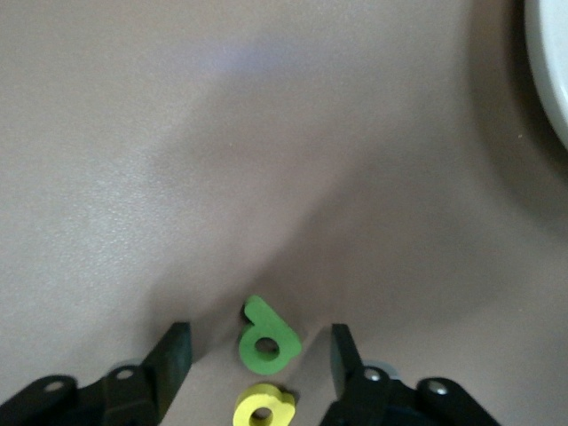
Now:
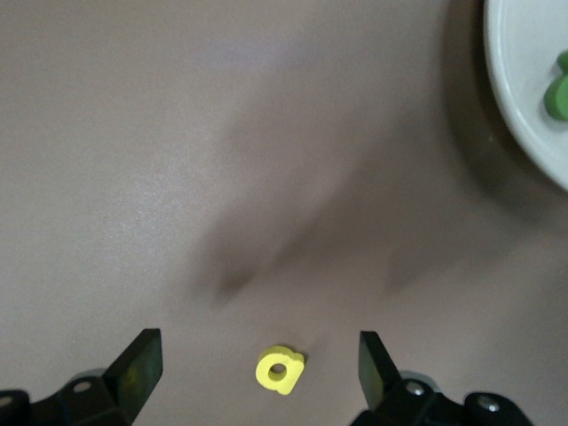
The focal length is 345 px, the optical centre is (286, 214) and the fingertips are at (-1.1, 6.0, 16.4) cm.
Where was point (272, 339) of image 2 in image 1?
[254, 376]
